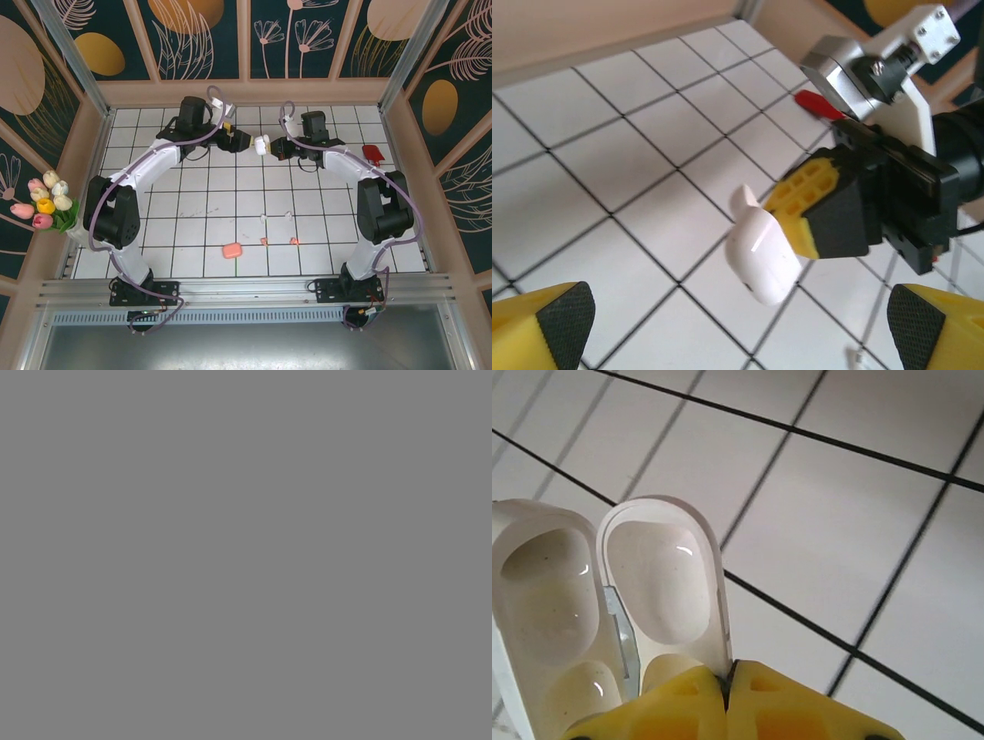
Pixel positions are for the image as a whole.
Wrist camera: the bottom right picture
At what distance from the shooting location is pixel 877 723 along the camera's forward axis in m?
0.068

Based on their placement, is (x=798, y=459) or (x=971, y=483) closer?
(x=971, y=483)

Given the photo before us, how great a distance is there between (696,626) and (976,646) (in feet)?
0.500

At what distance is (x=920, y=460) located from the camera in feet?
0.767

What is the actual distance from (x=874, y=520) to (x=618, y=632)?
0.168 meters

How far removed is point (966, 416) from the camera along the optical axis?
229mm

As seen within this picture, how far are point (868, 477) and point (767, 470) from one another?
0.063m

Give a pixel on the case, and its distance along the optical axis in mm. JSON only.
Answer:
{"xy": [601, 603], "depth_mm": 105}

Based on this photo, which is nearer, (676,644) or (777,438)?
(676,644)

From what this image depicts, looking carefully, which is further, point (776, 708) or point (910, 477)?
point (910, 477)

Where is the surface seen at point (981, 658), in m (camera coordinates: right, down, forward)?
(0.106, 0.045, 0.197)

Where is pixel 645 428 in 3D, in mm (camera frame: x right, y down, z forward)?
(-73, -101, 340)

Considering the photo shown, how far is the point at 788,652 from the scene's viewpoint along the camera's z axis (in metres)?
0.236

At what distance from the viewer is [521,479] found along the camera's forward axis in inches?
15.71

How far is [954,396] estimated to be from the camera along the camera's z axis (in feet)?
0.773

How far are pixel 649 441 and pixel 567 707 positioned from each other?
26.1 cm

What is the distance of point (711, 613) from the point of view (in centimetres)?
9.8

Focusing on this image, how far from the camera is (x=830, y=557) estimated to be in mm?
241
